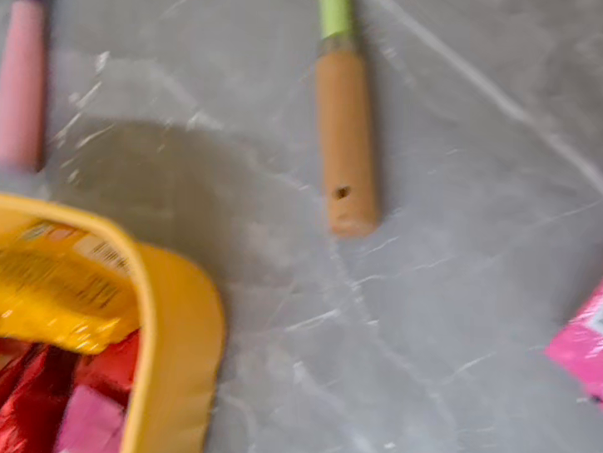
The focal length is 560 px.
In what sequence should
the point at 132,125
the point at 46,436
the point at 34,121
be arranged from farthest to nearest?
the point at 34,121, the point at 132,125, the point at 46,436

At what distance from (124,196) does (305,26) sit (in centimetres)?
14.2

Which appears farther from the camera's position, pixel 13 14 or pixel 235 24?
pixel 13 14

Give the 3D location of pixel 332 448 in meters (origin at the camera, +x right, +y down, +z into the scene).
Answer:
(0.016, 0.099, 0.262)

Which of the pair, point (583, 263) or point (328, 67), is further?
point (328, 67)

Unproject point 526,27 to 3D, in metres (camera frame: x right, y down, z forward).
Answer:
(0.103, -0.084, 0.247)

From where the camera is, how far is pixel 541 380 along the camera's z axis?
220 millimetres

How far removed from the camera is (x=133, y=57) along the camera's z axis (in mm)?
365

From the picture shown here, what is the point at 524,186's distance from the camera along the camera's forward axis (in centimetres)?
23.6

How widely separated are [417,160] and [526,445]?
0.128m

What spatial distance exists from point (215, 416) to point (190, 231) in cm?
9.5

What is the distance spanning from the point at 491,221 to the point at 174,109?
0.642 feet

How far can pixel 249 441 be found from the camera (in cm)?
28.5

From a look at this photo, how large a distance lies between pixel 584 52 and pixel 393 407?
16.9cm

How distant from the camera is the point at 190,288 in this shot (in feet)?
0.914

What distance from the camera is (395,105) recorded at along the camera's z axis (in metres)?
0.273

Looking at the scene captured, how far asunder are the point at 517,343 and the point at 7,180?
344mm

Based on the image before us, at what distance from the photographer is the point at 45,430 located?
28.9cm

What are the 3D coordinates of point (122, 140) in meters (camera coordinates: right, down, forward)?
(-0.104, -0.047, 0.359)

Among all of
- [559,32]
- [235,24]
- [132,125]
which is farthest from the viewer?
[132,125]

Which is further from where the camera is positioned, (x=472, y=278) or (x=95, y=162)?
(x=95, y=162)

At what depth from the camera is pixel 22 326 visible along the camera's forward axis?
0.945 feet

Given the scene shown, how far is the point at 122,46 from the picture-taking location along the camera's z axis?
37.1cm
